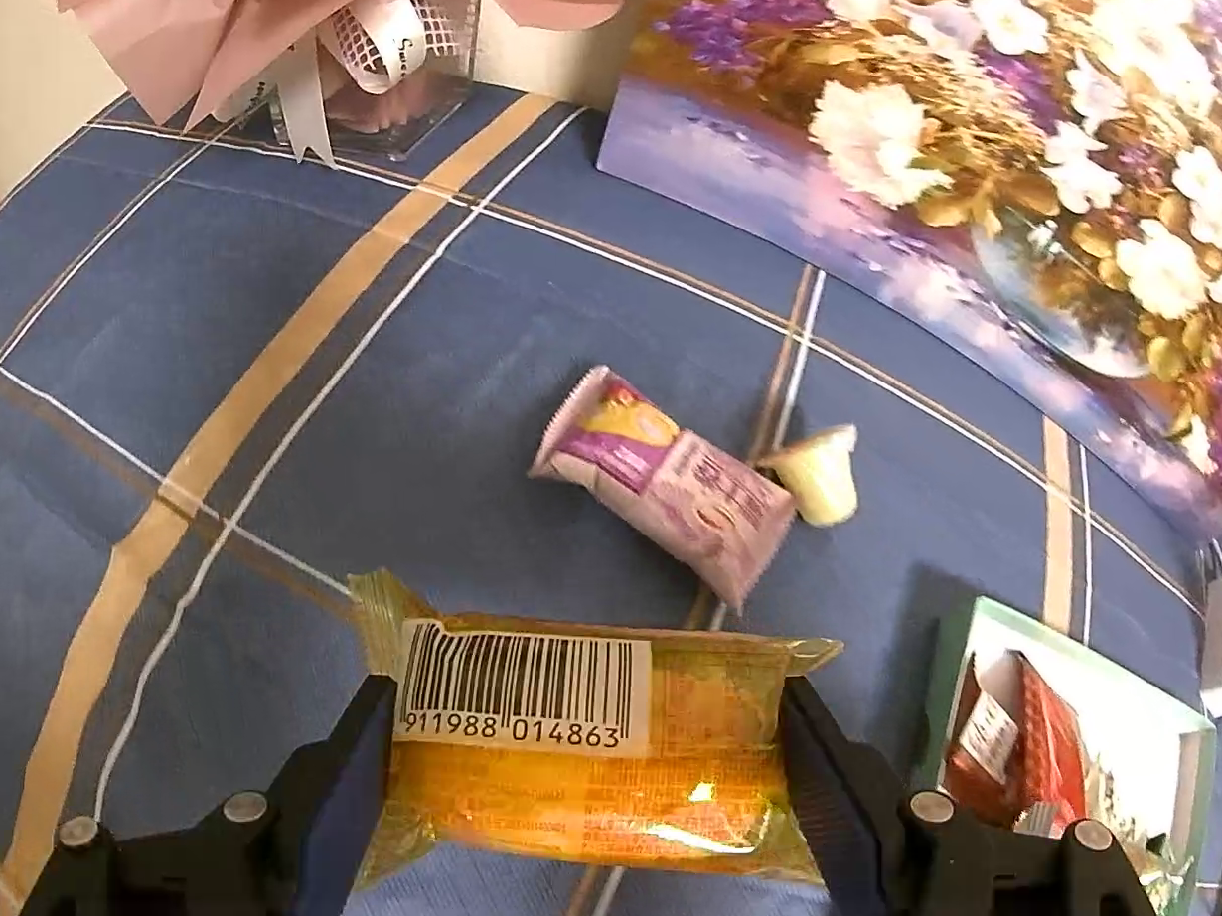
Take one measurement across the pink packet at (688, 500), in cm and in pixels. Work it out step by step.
Real size ≈ 10.3 cm
Edge pixels: (556, 412), (772, 556)
Size in pixels = √((772 - 556)² + (556 - 412)²) = 260 px
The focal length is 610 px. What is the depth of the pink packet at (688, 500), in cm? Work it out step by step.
Depth = focal length · real size / size in pixels = 610 · 10.3 / 260 = 24.2 cm
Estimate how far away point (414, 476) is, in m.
0.25
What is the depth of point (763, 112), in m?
0.28
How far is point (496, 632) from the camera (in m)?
0.11
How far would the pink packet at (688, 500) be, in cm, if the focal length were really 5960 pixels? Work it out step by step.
Depth = focal length · real size / size in pixels = 5960 · 10.3 / 260 = 236.1 cm
